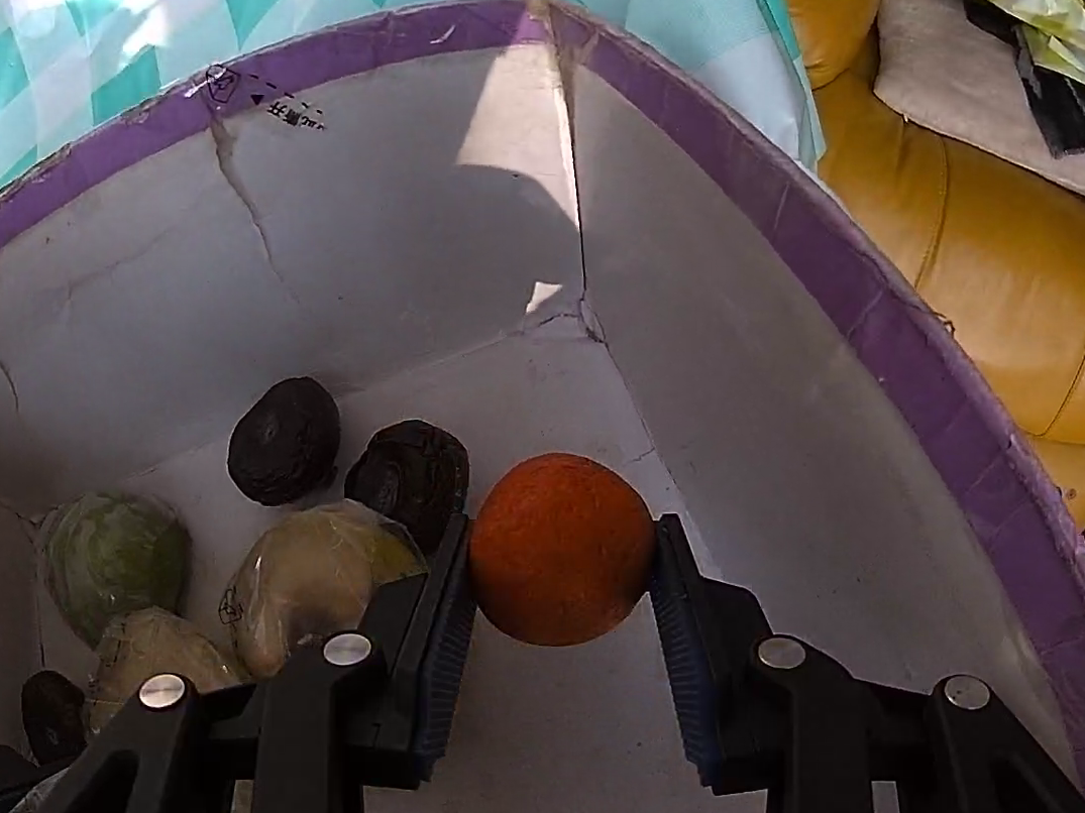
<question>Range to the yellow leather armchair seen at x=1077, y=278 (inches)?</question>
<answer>Close to 19 inches.</answer>
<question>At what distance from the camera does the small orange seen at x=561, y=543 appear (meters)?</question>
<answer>That's 0.10 meters.</answer>
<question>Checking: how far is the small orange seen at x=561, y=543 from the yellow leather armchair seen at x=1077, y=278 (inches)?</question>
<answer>Looks like 27 inches.</answer>
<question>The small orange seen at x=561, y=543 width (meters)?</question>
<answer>Something like 0.03 meters.</answer>
